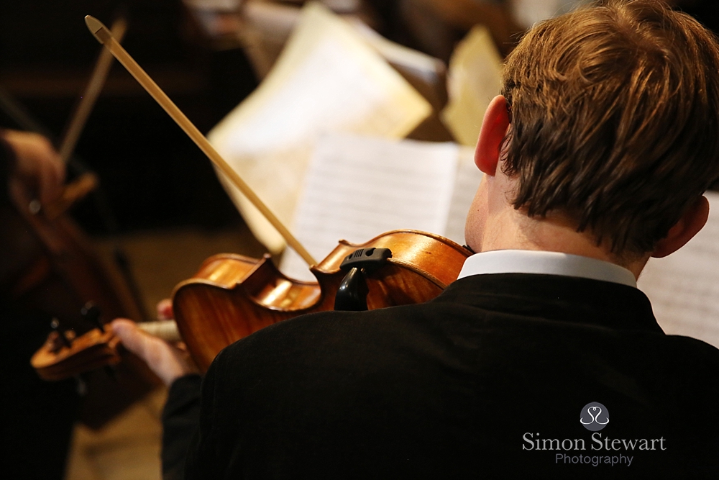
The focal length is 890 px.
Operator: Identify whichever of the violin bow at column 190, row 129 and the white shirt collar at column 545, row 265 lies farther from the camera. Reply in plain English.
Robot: That's the violin bow.
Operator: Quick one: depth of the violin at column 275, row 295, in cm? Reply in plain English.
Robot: It's about 89.3 cm away.
